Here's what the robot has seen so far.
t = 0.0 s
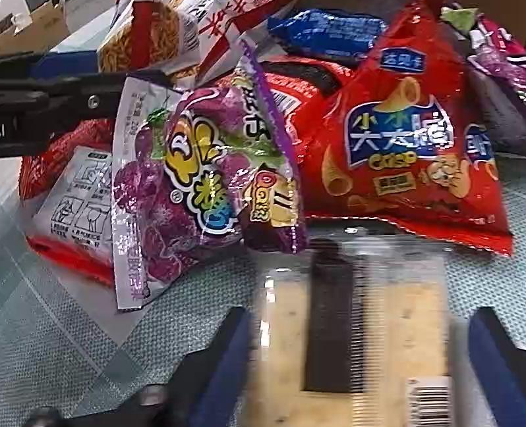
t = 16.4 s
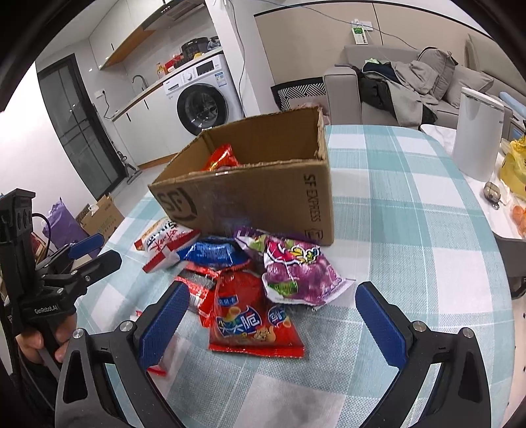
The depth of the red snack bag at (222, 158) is twenty-six centimetres.
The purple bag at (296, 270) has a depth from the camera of fourteen centimetres.
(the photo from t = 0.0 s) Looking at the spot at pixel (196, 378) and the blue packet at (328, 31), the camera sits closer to the spot at pixel (196, 378).
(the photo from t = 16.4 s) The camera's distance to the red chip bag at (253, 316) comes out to thirteen centimetres.
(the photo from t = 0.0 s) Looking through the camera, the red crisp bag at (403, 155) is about eleven centimetres away.
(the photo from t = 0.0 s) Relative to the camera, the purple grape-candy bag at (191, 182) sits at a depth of twelve centimetres.
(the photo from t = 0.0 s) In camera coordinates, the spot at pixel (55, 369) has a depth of fourteen centimetres.
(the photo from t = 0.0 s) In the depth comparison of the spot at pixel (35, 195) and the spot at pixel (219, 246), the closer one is the spot at pixel (219, 246).
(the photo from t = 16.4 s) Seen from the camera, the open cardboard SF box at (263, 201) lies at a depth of seventeen centimetres.
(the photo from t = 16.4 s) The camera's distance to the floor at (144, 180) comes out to one hundred ninety-three centimetres.
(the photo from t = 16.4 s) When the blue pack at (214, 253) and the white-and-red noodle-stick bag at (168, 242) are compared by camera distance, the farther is the white-and-red noodle-stick bag.
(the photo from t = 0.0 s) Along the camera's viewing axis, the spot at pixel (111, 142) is seventeen centimetres out.
